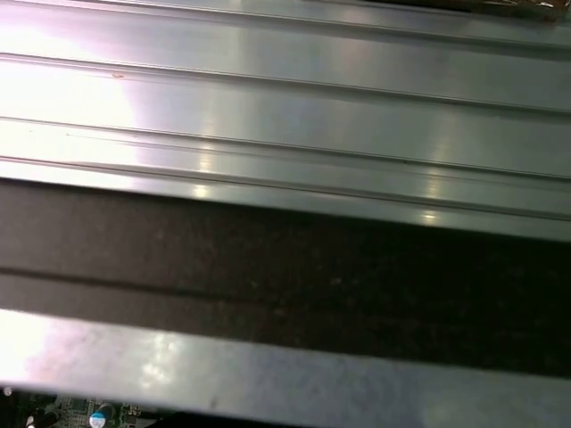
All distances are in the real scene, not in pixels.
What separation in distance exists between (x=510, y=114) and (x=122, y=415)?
276 mm

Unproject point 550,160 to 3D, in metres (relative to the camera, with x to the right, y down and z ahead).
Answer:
(0.163, -0.037, 0.214)

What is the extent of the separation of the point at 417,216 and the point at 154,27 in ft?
0.662

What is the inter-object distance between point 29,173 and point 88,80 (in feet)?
0.229

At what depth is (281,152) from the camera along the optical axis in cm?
22.0

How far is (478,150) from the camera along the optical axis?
0.707ft

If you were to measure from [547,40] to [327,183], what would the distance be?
0.160m

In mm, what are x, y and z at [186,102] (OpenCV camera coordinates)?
(-61, -74, 218)

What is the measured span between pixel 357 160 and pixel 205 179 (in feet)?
0.312

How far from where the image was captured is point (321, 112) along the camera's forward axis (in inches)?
8.57

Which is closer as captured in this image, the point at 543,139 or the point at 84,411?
the point at 84,411

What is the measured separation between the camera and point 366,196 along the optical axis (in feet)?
0.720

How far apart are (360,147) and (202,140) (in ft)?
0.323

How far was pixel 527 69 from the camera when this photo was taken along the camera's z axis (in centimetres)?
21.5

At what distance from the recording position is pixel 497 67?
215 mm

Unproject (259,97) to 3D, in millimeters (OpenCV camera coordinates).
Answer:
(-15, -76, 218)

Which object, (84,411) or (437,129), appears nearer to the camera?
(84,411)

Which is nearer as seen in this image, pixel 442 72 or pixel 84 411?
pixel 84 411

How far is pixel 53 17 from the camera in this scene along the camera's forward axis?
0.220 metres

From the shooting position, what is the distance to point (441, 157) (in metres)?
0.217

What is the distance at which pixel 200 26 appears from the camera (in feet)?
0.715
